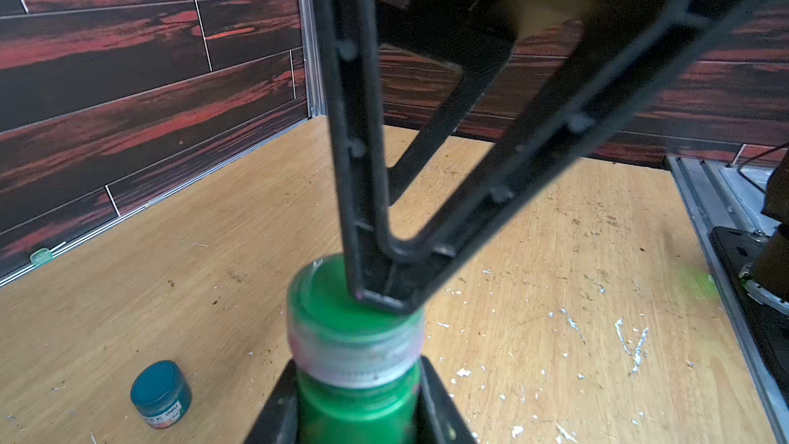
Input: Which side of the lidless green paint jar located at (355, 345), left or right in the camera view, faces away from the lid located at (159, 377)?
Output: right
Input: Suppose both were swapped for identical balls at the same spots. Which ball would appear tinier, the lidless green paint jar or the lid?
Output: the lid
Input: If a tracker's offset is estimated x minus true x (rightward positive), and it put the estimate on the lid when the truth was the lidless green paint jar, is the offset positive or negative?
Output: negative
